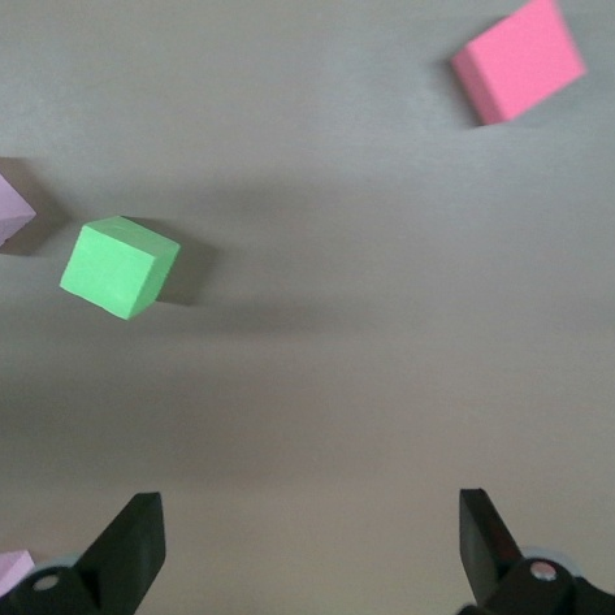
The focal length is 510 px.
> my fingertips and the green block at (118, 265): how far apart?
0.301 metres
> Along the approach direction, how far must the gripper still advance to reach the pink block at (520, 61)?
0.202 metres
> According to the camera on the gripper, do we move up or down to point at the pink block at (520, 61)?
Up
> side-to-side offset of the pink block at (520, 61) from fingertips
Right 0.132 metres
